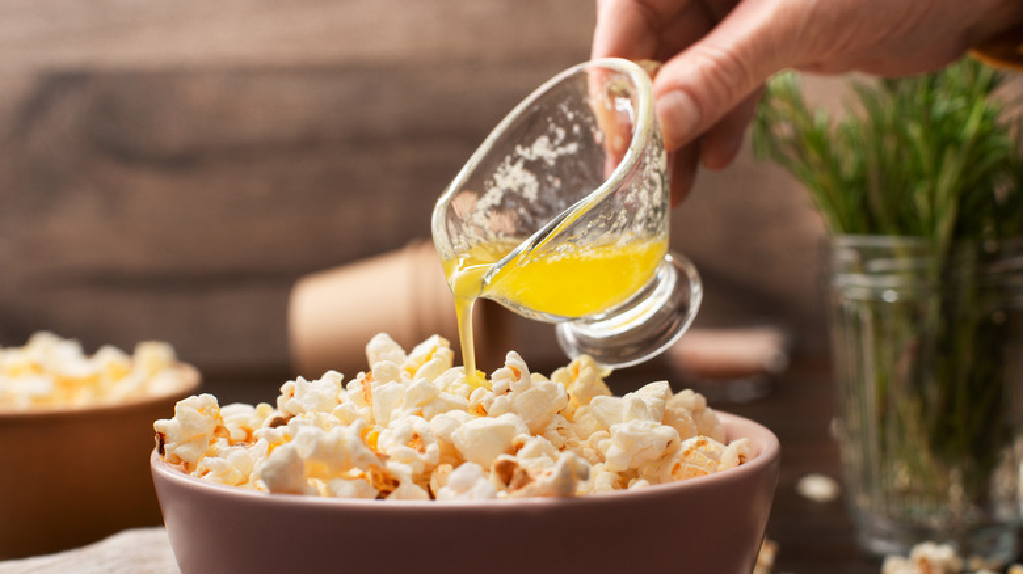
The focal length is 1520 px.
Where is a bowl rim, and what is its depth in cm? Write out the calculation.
Position in the image: (506, 505)
Edge pixels: (155, 478), (779, 458)
Size in pixels = sqrt((779 - 155)^2 + (478 - 458)^2) = 624 px
Real size ≈ 16.6 cm
Distance from the camera = focal length * real size / size in pixels = 1520 * 16.6 / 624 = 40.4 cm
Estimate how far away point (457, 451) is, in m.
0.409
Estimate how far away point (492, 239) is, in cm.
55.4
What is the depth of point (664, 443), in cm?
41.2
